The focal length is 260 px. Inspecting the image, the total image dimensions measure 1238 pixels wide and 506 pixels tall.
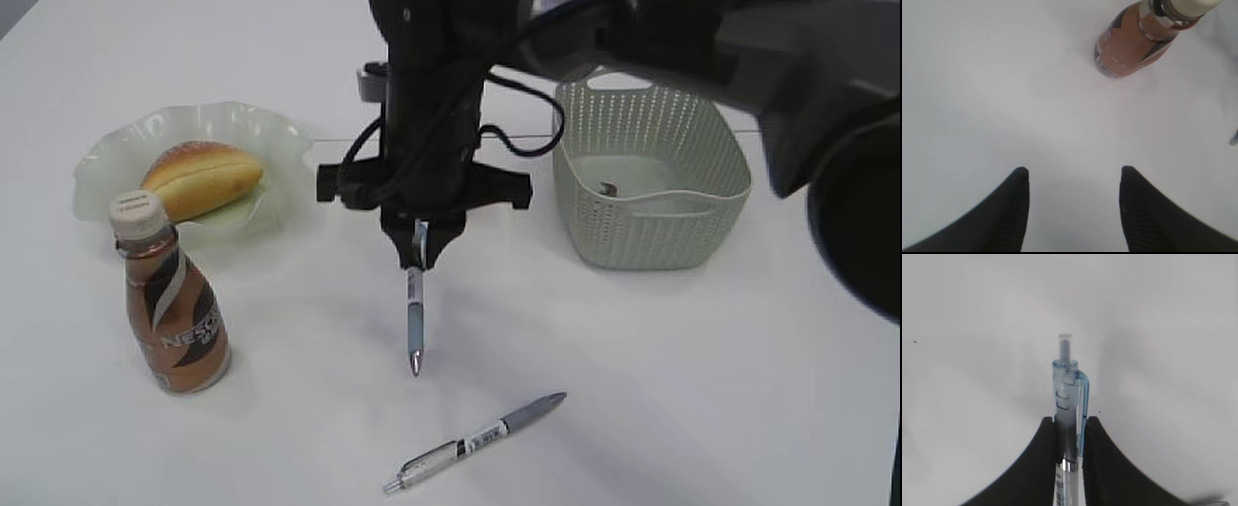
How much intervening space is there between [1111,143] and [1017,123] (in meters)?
0.112

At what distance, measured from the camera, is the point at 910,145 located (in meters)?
0.265

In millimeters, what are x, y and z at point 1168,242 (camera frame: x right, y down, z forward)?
(25, 32, 66)

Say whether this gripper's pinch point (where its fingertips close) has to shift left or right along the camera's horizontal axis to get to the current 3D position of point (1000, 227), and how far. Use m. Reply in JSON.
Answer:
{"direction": "left", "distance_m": 0.023}

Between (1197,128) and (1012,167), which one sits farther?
(1197,128)

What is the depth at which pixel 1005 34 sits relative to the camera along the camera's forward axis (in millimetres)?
288

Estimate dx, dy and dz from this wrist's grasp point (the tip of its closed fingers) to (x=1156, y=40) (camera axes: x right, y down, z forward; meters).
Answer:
(0.066, -0.093, 0.084)

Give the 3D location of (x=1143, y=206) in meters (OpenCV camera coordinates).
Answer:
(0.025, 0.030, 0.087)

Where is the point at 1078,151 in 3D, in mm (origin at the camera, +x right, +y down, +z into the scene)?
(9, 40, 297)

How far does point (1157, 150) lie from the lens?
1.037 ft

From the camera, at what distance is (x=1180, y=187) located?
0.319 m

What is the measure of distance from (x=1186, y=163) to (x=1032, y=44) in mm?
235

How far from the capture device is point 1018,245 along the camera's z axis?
101mm

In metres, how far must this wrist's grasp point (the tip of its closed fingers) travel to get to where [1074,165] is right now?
0.177

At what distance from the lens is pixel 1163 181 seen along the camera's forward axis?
31.5cm

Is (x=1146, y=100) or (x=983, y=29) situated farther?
(x=1146, y=100)

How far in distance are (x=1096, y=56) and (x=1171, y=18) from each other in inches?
4.78

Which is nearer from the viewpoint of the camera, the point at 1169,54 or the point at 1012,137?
the point at 1012,137

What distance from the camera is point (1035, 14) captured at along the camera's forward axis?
0.296 meters

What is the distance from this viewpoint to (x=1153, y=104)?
1.042ft

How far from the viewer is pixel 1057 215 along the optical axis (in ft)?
0.950

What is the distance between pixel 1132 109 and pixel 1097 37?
9.6cm

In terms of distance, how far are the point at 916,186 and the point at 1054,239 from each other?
155mm

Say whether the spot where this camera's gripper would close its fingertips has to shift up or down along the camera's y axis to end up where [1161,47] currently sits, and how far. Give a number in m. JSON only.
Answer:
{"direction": "up", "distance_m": 0.090}

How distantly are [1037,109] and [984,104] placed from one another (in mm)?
57
